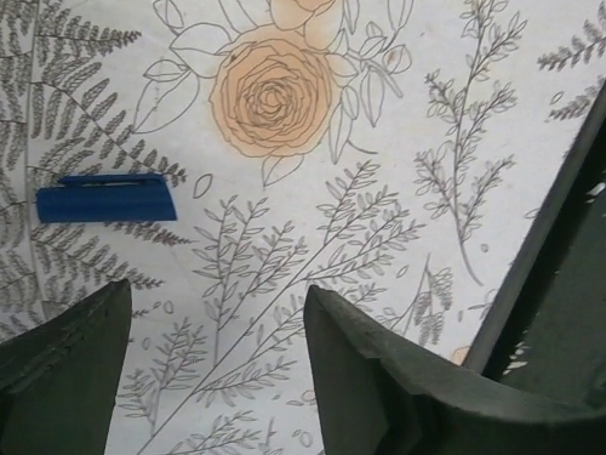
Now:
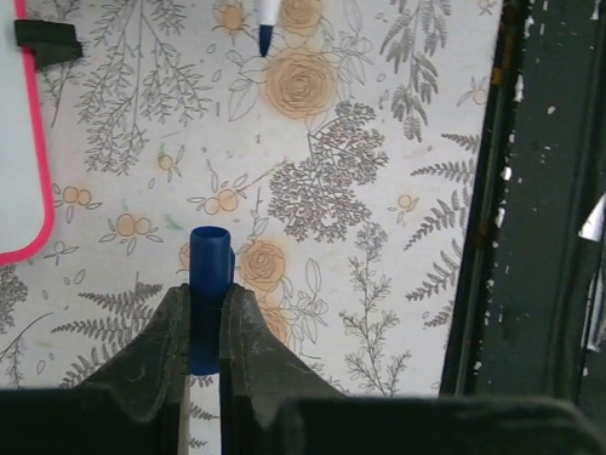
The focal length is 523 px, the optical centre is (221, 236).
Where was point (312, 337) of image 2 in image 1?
[371, 115]
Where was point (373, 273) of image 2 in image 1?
[503, 6]
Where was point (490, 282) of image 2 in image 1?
out of view
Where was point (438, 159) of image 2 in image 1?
out of view
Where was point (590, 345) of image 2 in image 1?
out of view
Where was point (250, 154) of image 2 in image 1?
out of view
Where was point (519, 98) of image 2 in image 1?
out of view
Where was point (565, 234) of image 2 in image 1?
out of view
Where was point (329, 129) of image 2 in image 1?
out of view
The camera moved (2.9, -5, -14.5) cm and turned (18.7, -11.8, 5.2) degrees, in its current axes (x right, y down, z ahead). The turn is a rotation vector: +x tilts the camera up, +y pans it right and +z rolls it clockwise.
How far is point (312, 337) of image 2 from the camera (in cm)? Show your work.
Match in image 1: (371, 115)
Lens distortion: small
With the camera's turn undone = (371, 115) rotated by (-18.7, 11.8, -5.2) degrees = (487, 267)
Shift in x = 487 - 312 = 175 px
Pixels from centre = 487 - 221 = 266 px
Depth = (focal length * move right - pixels from centre * move ahead) / shift = (523 * 2.9 - 266 * (-14.5)) / 175 = (1516.7 - (-3857)) / 175 = 5373.7 / 175 = 30.7 cm
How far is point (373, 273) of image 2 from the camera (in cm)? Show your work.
Match in image 1: (503, 6)
Lens distortion: small
With the camera's turn undone = (503, 6) rotated by (-18.7, 11.8, -5.2) degrees = (607, 143)
Shift in x = 607 - 373 = 234 px
Pixels from centre = 607 - 221 = 386 px
Depth = (focal length * move right - pixels from centre * move ahead) / shift = (523 * 2.9 - 386 * (-14.5)) / 234 = (1516.7 - (-5597)) / 234 = 7113.7 / 234 = 30.4 cm
